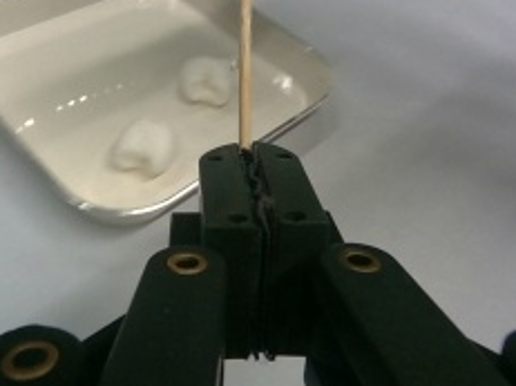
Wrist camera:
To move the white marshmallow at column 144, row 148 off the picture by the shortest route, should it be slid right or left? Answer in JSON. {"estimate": "left"}
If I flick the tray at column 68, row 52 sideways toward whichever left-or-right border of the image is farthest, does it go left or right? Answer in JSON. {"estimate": "right"}
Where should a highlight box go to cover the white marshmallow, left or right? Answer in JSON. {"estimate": "left"}
